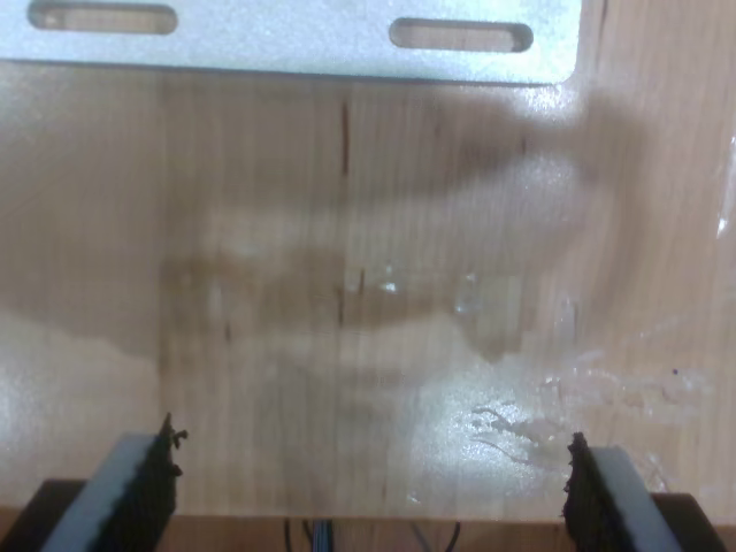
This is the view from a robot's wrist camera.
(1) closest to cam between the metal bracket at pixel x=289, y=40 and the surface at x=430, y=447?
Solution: The metal bracket at pixel x=289, y=40.
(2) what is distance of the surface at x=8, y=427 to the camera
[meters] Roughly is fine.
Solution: ~0.17 m.
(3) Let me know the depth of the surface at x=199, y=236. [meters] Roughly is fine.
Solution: ~0.16 m.
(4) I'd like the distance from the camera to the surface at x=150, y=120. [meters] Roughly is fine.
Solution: ~0.16 m.
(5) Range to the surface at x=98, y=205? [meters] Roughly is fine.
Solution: ~0.16 m.
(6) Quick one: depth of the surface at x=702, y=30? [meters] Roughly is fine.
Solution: ~0.16 m.
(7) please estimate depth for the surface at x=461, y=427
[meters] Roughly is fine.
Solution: ~0.17 m.
